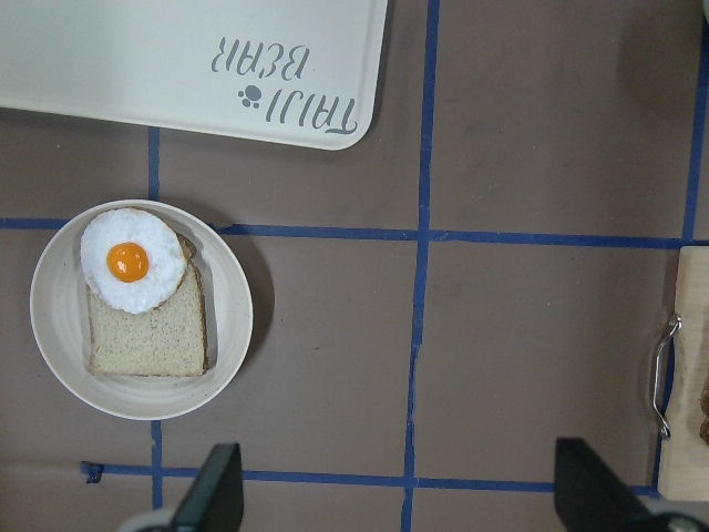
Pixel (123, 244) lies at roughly 17.5 inches from the camera.
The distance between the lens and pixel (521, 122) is 17.6 inches.
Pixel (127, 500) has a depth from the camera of 19.9 inches.
